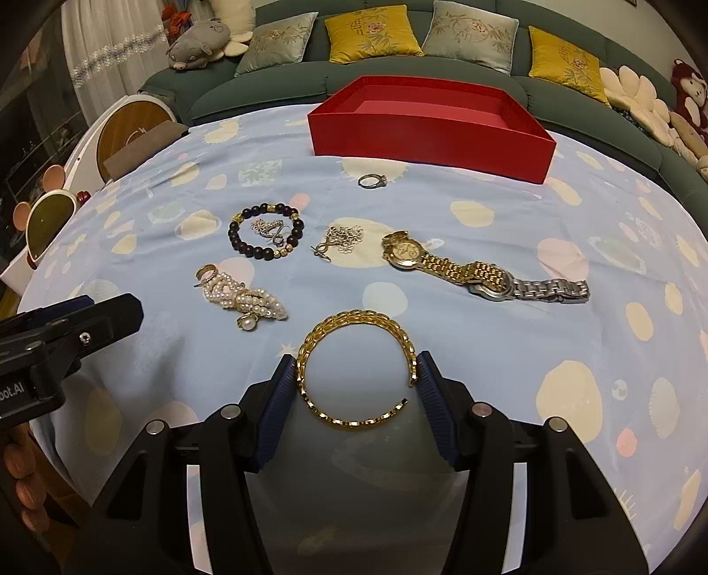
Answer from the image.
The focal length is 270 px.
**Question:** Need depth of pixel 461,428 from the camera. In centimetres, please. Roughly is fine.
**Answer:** I'd estimate 7 centimetres.

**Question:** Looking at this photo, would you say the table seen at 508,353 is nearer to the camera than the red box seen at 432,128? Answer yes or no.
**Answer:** Yes.

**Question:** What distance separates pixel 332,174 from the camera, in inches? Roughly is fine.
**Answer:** 9 inches, roughly.

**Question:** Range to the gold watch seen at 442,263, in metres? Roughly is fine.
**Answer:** Approximately 0.16 metres.

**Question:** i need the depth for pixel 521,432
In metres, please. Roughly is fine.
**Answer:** That's 0.06 metres.

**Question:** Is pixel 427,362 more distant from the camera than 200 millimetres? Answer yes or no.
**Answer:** No.

